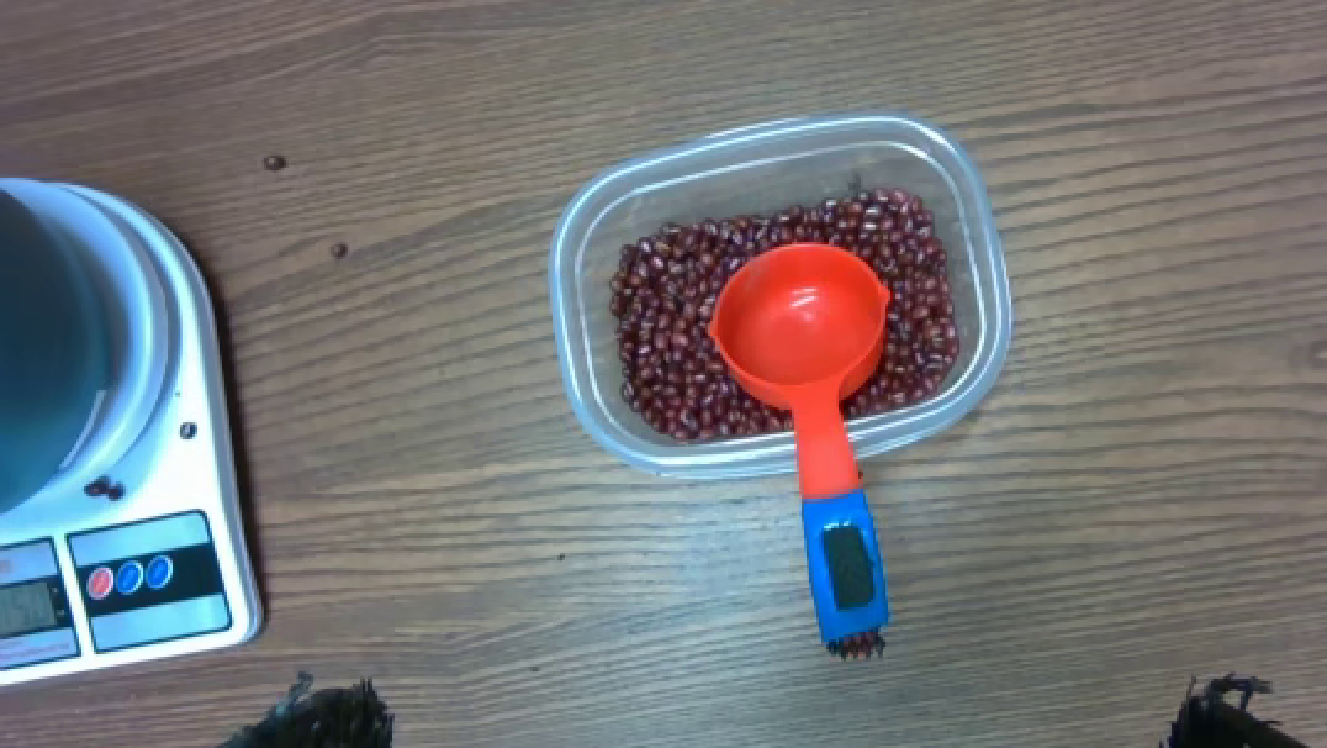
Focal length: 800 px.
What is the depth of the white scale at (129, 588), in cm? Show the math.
True size ≈ 20.5 cm
Edges: (131, 206), (131, 662)
Size in pixels = 662 − 206 = 456 px
Depth = focal length × true size / size in pixels = 800 × 20.5 / 456 = 36.0 cm
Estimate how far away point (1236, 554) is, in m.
0.33
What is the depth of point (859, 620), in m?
0.25
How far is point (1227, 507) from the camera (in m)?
0.33
